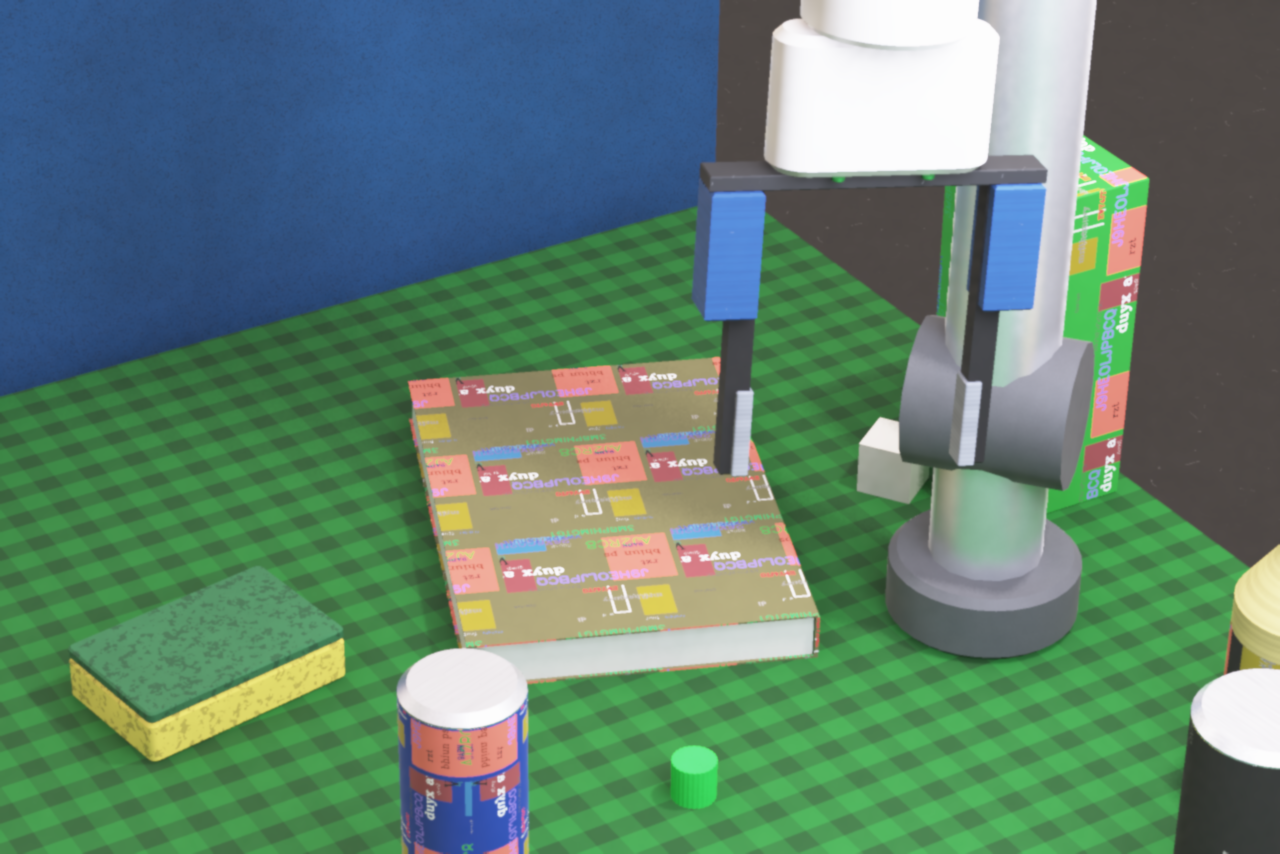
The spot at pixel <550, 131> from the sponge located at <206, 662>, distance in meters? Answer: 0.54 metres
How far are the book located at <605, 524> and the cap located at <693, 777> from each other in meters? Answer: 0.20 metres
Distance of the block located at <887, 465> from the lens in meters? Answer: 1.69 metres
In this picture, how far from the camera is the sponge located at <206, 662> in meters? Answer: 1.52 metres
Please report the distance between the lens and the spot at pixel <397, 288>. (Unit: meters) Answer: 1.89 metres
